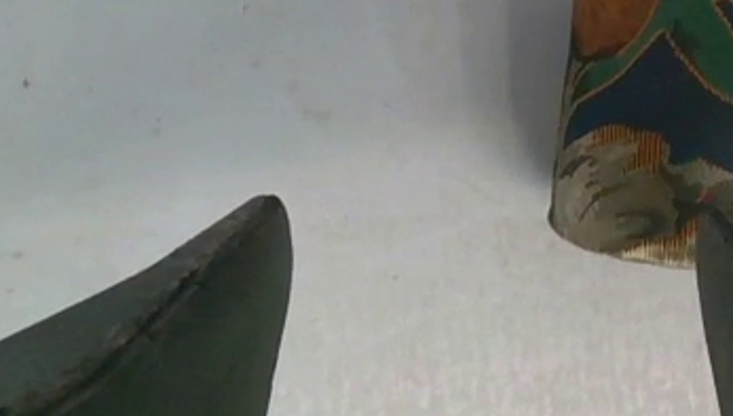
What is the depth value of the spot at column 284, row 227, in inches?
Approximately 6.0 inches.
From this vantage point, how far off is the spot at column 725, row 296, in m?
Estimated at 0.125 metres.
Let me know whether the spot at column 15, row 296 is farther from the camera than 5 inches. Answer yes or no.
Yes.
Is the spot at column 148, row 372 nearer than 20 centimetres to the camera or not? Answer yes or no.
Yes.
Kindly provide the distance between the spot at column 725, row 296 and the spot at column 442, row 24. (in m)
It's about 0.112 metres.
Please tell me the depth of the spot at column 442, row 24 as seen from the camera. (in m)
0.215 metres from the camera.
